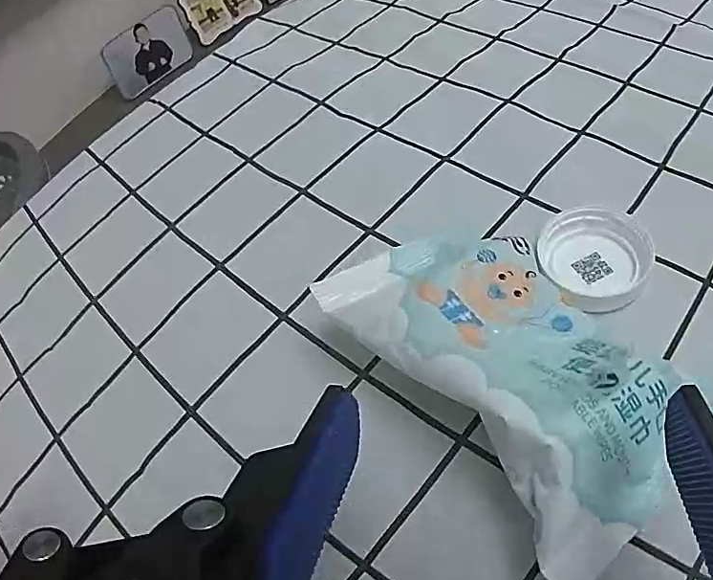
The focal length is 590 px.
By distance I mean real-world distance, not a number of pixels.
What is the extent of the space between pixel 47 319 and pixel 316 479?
0.623 feet

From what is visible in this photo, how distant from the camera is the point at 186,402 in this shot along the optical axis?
194 mm

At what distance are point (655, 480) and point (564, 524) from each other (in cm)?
3.0

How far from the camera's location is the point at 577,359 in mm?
139

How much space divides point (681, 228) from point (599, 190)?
3.6 centimetres

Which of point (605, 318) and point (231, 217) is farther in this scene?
point (231, 217)

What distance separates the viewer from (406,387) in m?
0.180

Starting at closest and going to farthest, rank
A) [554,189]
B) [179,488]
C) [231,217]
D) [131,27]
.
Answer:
[179,488] < [554,189] < [231,217] < [131,27]

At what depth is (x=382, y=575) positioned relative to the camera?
0.148 metres

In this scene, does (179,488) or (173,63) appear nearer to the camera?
(179,488)

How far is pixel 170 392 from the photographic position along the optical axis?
0.198 m

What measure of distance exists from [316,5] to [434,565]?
0.332 metres

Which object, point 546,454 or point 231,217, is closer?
point 546,454

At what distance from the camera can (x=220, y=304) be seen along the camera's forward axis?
21.6cm

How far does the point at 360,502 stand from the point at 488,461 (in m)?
0.039

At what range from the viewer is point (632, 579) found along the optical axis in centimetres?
13.0

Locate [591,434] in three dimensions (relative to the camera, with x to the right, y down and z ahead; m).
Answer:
(0.053, 0.034, 0.125)

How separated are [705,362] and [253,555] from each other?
0.151m

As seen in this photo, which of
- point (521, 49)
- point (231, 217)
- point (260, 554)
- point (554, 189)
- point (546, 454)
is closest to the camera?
point (260, 554)

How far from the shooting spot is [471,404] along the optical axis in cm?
13.6

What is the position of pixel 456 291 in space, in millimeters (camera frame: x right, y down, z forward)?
(27, 0, 160)

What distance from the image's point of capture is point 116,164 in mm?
284

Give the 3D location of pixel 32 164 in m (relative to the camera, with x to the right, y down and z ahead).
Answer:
(-0.233, -0.081, 0.361)
